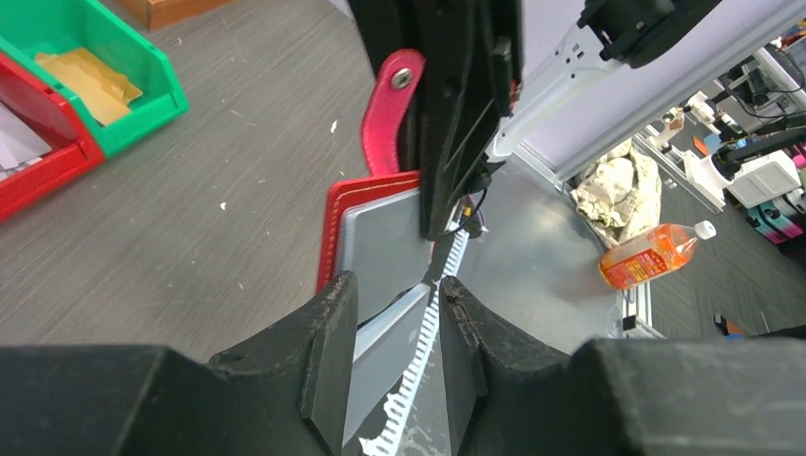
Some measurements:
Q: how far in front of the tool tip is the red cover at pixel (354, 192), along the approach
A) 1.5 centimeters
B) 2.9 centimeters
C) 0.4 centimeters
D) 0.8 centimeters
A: B
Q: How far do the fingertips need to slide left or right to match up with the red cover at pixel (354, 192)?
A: 1.6 centimeters left
